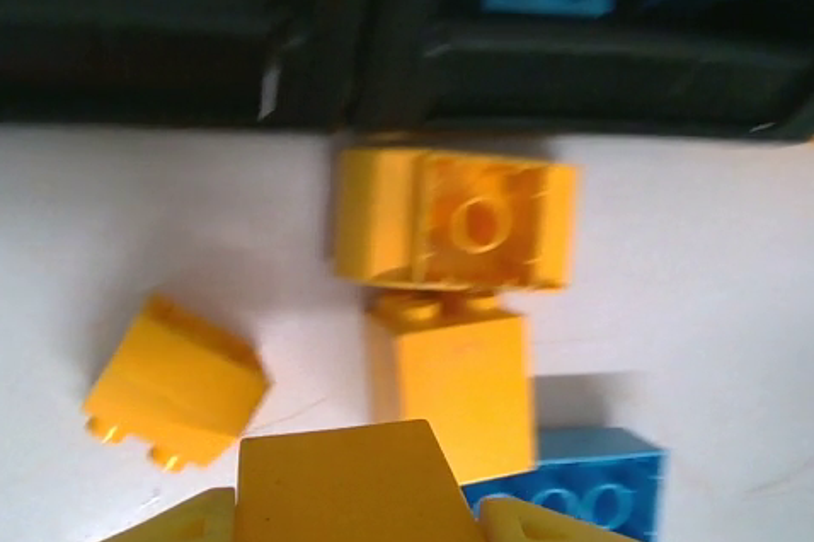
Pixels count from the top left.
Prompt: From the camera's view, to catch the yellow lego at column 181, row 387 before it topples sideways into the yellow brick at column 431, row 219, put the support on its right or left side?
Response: right

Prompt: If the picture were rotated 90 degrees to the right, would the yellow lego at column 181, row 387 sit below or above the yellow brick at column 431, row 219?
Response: above

